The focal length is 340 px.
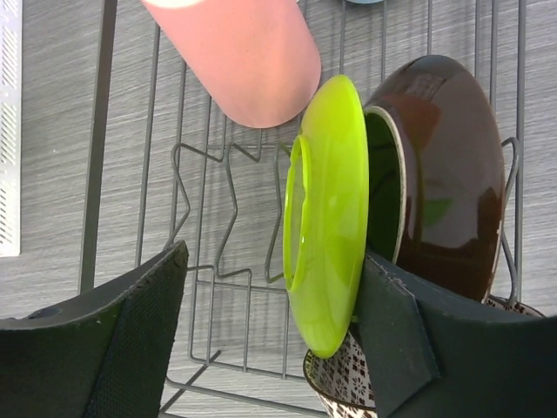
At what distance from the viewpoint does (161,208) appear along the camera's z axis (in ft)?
0.998

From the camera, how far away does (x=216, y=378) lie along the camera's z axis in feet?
0.920

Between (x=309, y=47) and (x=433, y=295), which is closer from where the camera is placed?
(x=433, y=295)

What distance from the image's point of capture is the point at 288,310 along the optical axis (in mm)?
268

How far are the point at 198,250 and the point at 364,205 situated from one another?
20.0 centimetres

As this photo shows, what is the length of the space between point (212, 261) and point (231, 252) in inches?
0.72

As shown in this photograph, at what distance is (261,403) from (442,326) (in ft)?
0.778

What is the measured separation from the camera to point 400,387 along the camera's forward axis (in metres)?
0.093

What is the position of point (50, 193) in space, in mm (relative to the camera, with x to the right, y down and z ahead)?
(-228, -17, 337)

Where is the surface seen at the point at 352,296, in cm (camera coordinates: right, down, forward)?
(2.8, 3.2, 12.8)

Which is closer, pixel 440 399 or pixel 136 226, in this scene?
pixel 440 399

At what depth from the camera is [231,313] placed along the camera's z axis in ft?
0.920

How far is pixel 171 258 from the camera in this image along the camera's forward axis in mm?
127

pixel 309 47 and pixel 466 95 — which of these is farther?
pixel 309 47

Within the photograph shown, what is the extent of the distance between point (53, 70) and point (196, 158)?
0.193 metres

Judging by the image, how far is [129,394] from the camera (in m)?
0.088

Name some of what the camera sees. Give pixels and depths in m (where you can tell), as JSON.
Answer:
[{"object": "red patterned plate", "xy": [444, 174], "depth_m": 0.115}, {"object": "pink cup", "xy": [244, 52]}, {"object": "upright yellow-green plate", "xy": [326, 219], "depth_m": 0.130}]

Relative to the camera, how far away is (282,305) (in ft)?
0.886
